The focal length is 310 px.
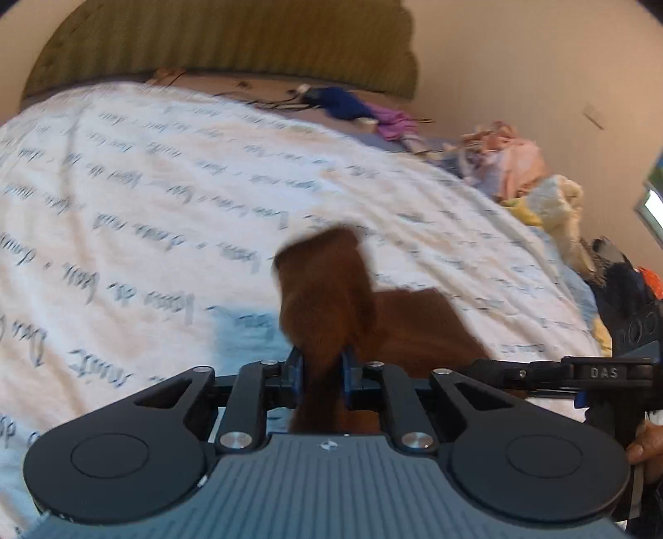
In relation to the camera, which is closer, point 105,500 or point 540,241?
point 105,500

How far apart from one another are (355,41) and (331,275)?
1486 mm

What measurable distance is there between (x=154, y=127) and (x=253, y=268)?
0.27 meters

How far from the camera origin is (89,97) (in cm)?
32.3

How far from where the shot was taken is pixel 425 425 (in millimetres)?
67

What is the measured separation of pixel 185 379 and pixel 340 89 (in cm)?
102.4

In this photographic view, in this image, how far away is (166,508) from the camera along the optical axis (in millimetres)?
38

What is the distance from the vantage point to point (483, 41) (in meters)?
1.41

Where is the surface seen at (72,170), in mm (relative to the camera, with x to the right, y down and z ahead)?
(-269, -118, 231)

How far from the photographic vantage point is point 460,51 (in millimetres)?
1551

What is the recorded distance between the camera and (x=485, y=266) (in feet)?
1.40

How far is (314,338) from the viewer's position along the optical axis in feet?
0.44

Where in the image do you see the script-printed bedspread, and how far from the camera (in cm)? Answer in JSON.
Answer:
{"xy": [124, 216], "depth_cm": 23.9}

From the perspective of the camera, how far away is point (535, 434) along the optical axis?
2.14 inches

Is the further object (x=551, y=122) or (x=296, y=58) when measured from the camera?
(x=551, y=122)

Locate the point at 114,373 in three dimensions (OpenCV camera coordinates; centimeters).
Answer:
(-13.7, 5.9, 16.0)

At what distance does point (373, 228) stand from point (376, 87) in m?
1.55

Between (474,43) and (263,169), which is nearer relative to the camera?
(263,169)
